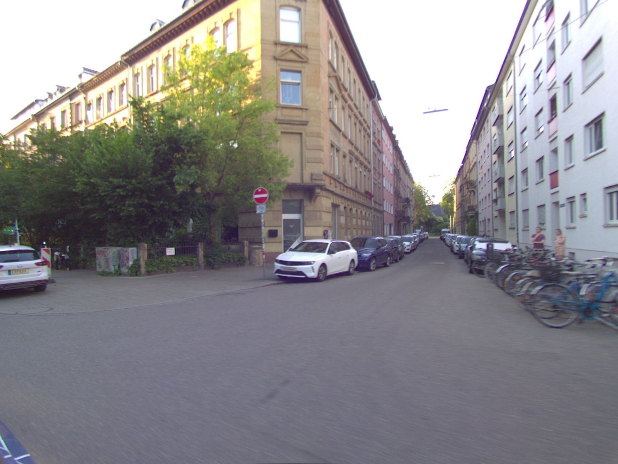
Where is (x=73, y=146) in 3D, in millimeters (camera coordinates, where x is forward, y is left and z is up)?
(20505, 12785, 4488)

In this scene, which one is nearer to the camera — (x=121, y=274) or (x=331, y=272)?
(x=331, y=272)

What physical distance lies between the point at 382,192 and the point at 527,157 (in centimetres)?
2117

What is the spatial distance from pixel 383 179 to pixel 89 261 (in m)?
38.2

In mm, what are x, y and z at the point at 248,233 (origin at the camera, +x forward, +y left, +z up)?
(21165, 3356, -70)

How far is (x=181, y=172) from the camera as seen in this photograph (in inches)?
565

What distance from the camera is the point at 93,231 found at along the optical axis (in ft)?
62.7

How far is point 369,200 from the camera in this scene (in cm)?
3786

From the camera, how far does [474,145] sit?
195 feet

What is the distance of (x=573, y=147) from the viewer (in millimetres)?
18300

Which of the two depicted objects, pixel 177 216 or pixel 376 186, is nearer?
pixel 177 216

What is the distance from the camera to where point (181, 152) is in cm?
1499

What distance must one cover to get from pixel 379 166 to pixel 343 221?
20.8 meters

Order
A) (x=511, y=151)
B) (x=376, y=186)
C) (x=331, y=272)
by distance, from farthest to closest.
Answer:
(x=376, y=186) > (x=511, y=151) > (x=331, y=272)

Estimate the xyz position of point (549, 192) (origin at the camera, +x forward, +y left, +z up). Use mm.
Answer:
(21681, -13239, 2124)

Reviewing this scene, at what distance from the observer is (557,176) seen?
20.0 meters

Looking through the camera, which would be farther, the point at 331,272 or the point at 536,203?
the point at 536,203

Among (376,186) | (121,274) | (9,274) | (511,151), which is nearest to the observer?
(9,274)

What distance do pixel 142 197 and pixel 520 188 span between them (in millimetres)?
26447

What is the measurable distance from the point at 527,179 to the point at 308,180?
52.1 feet

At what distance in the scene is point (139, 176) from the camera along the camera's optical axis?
1395 centimetres

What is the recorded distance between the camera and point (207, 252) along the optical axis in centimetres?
1741

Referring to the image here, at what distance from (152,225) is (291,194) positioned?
7747mm
